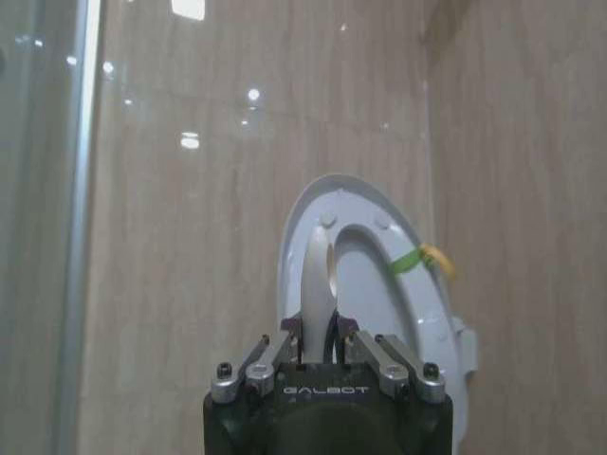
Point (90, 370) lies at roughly 74.1 cm from the camera.
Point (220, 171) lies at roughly 88.7 cm from the camera.
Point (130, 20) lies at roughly 83.0 cm from the camera.
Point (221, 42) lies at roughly 90.7 cm from the camera.
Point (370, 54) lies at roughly 110.6 cm from the camera.
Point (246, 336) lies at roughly 87.1 cm from the camera.
